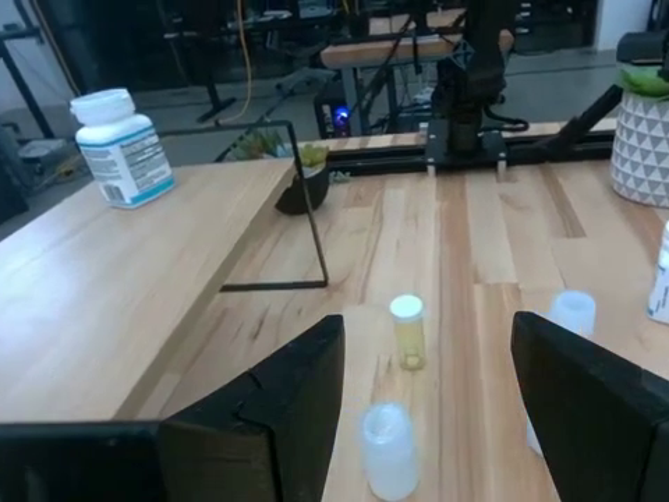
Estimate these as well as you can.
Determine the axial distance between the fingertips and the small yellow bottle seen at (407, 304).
approx. 22.4 centimetres

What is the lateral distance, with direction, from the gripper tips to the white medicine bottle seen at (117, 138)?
21.0 centimetres left

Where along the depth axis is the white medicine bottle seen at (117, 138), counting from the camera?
approx. 33.2 centimetres

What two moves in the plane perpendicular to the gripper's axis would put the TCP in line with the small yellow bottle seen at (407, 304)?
0.6 centimetres right; 10.1 centimetres down

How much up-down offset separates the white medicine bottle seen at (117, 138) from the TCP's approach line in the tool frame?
2.4 centimetres up

